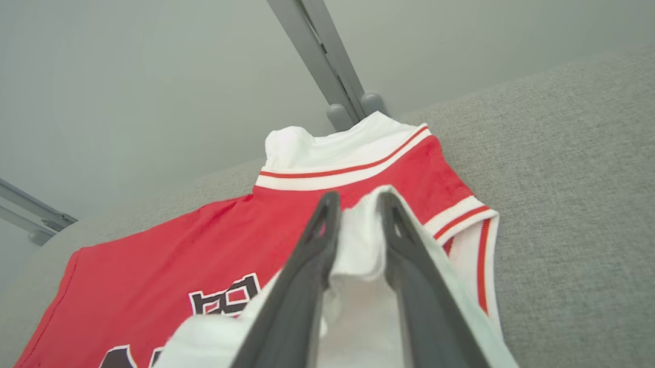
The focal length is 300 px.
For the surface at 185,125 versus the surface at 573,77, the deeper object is the surface at 185,125.
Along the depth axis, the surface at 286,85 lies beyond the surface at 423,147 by 364 mm.
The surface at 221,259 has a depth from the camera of 235 mm.
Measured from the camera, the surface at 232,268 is 224 mm away.
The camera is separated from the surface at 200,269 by 243 mm.
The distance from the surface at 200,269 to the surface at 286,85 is 407 mm.
